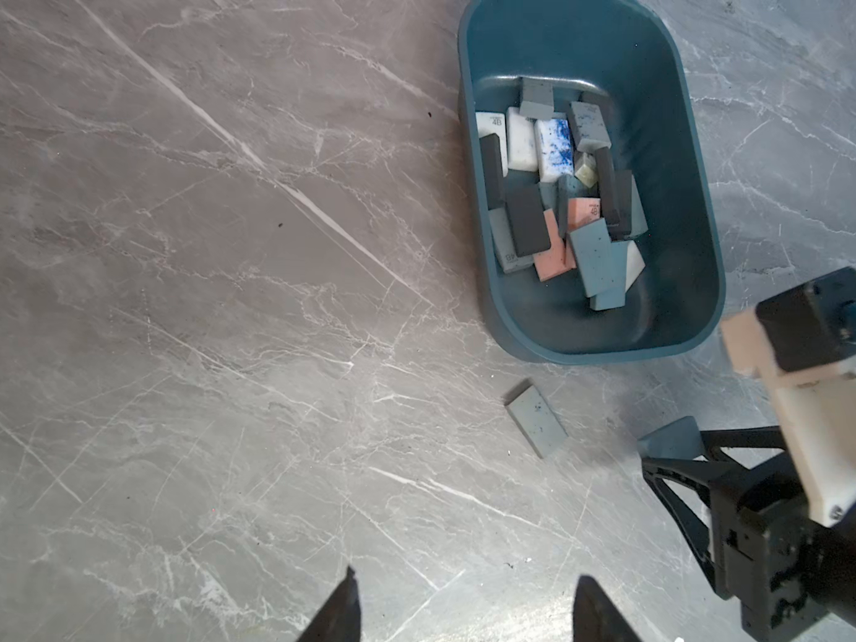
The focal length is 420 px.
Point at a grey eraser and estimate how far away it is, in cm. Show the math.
Position in the image: (530, 411)
Edge pixels: (519, 395), (556, 449)
Size in the image = sqrt((556 - 519)^2 + (449 - 395)^2) = 65 px
True size: about 4.4 cm
Depth = focal length * true size / size in the image = 420 * 4.4 / 65 = 28.4 cm
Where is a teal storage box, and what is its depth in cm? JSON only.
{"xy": [592, 44], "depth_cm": 32.2}
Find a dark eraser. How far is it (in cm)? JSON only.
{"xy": [497, 174], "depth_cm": 29.5}
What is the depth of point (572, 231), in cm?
27.9
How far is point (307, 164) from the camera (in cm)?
29.8
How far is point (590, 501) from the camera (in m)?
0.30
